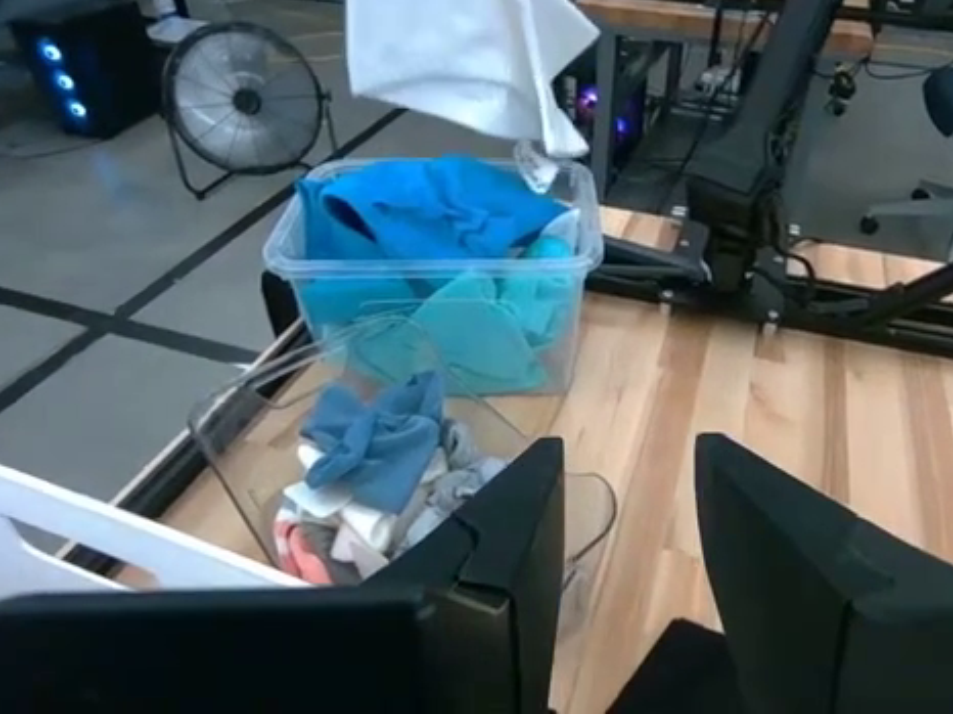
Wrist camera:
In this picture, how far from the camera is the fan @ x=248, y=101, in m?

about 2.395 meters

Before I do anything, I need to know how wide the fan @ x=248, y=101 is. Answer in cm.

about 53.8 centimeters

